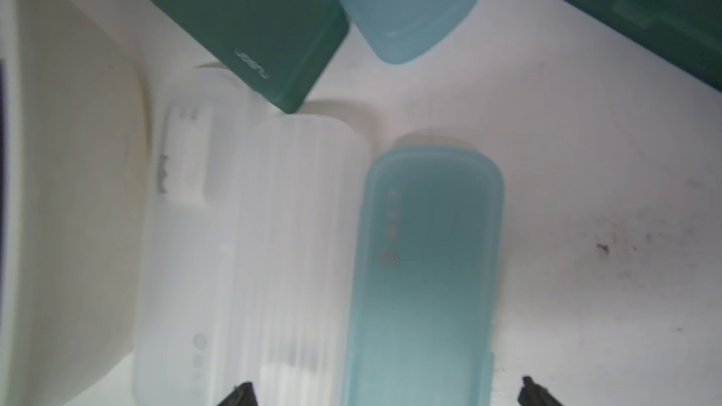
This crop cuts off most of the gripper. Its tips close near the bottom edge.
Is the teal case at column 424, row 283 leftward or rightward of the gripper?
I'm going with right.
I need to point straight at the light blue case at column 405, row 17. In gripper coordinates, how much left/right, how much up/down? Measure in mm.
You'd move 11 millimetres to the right and 118 millimetres up.
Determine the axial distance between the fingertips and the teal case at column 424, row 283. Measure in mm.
Looks like 73 millimetres.
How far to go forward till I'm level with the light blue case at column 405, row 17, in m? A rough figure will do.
Still 0.12 metres.
